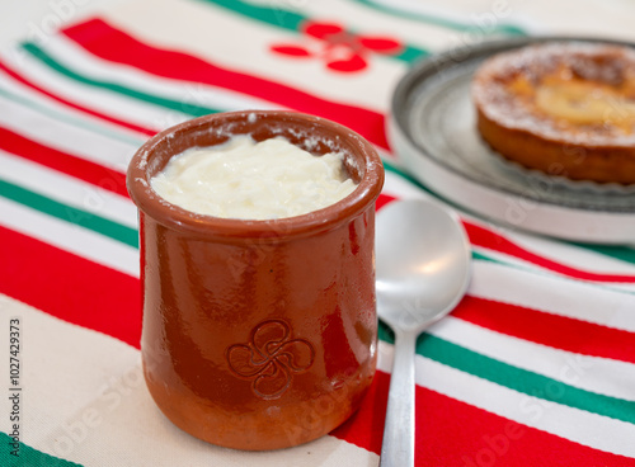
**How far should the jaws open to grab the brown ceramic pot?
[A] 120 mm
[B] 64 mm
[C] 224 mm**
[B] 64 mm

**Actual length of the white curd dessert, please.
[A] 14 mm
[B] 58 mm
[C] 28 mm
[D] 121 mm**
[B] 58 mm

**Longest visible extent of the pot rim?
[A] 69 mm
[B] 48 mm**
[A] 69 mm

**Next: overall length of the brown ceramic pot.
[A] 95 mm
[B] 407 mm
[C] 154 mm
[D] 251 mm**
[A] 95 mm

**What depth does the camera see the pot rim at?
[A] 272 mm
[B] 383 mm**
[A] 272 mm

